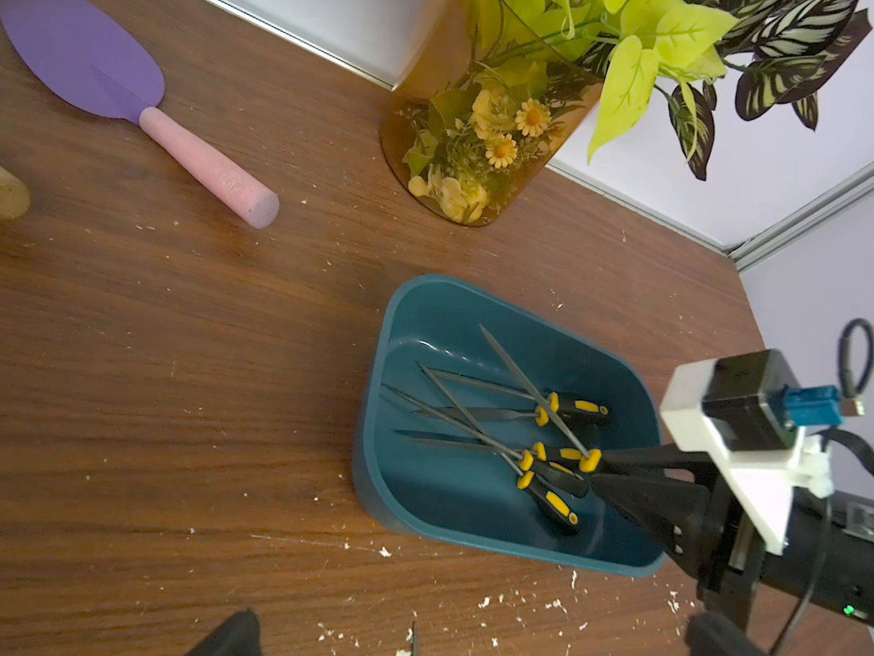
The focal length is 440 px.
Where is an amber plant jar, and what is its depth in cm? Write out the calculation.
Position in the image: (490, 99)
Edges: (407, 188), (523, 23)
Apparent size = sqrt((523 - 407)^2 + (188 - 23)^2) = 202 px
Physical size: about 15.8 cm
Depth = focal length * physical size / apparent size = 440 * 15.8 / 202 = 34.4 cm
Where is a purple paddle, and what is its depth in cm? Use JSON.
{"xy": [89, 61], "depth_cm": 29.0}
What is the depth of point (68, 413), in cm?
22.6
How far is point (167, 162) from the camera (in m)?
0.299
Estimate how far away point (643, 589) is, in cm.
38.0
